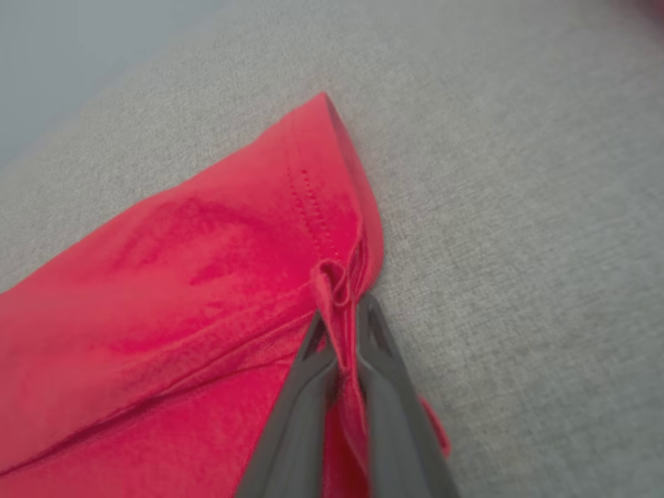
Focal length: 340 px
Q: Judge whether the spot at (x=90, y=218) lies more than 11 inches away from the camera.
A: No.
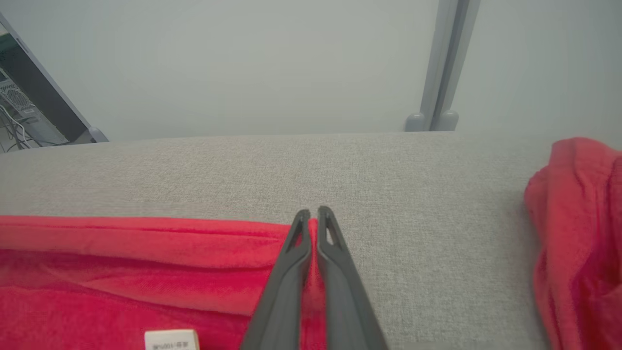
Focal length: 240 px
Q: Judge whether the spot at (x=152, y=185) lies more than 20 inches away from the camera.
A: No.
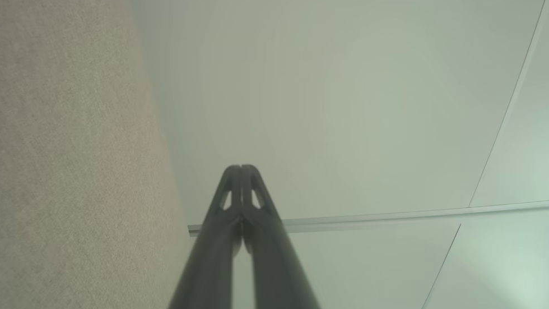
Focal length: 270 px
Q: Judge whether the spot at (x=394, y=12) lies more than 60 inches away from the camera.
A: No.
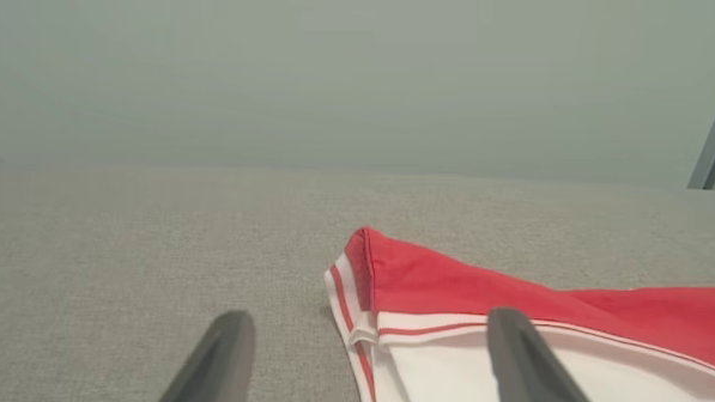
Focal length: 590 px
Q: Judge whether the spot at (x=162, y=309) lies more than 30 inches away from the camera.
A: No.
